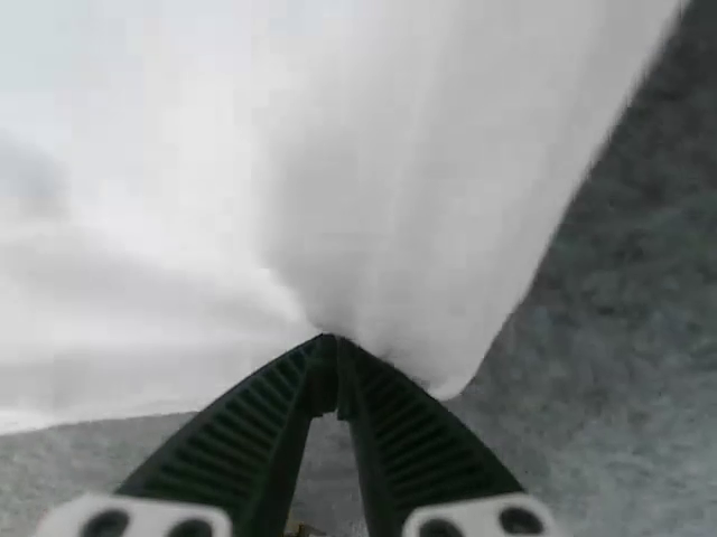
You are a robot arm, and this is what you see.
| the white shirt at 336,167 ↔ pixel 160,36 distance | 3.8 centimetres |
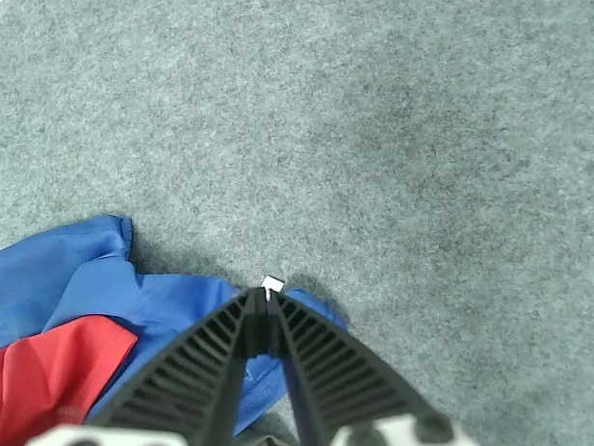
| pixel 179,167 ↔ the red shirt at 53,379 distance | 15.2 centimetres |
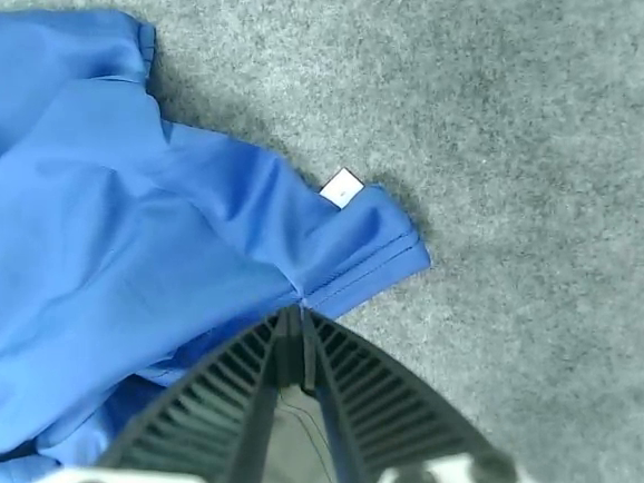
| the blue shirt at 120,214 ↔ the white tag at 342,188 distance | 9.6 centimetres |
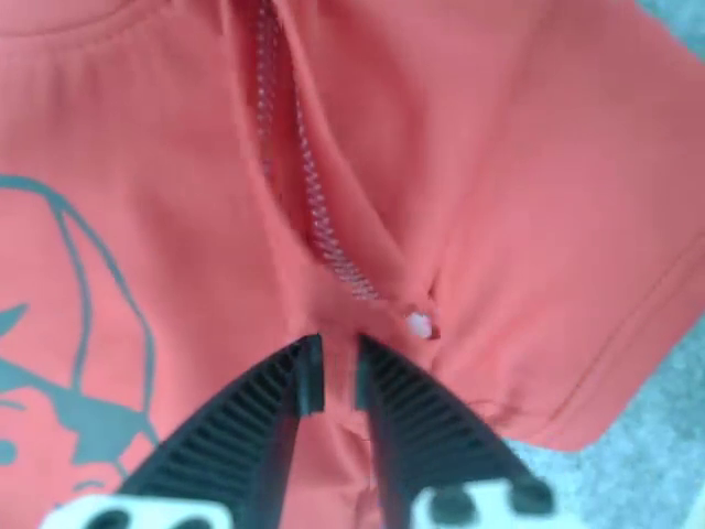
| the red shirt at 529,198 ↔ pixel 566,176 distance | 1.4 centimetres |
